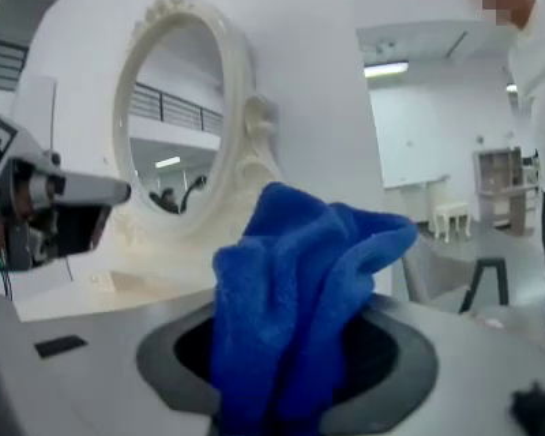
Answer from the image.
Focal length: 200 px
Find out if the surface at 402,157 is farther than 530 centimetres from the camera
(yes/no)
No.
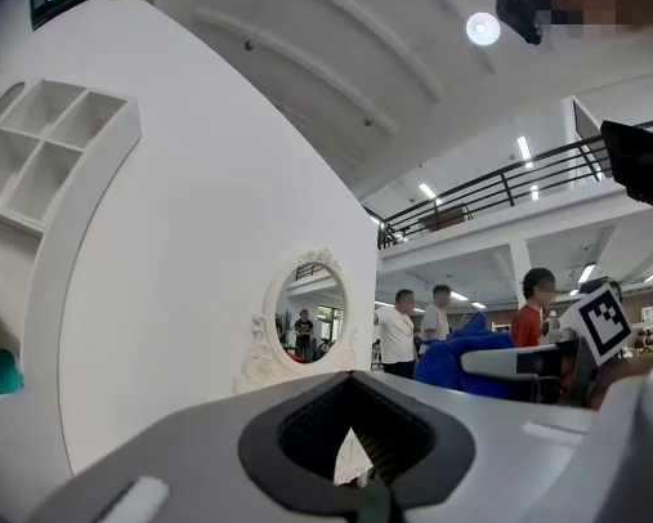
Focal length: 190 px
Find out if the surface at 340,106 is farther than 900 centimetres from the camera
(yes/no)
No.
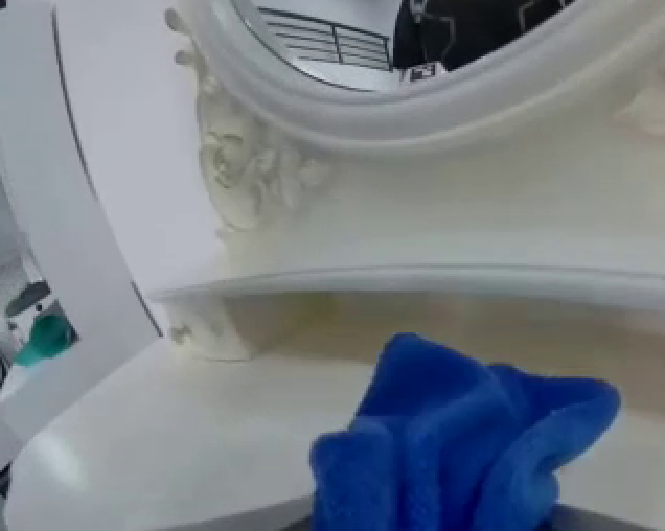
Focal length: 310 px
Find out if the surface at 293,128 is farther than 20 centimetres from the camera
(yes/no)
Yes.
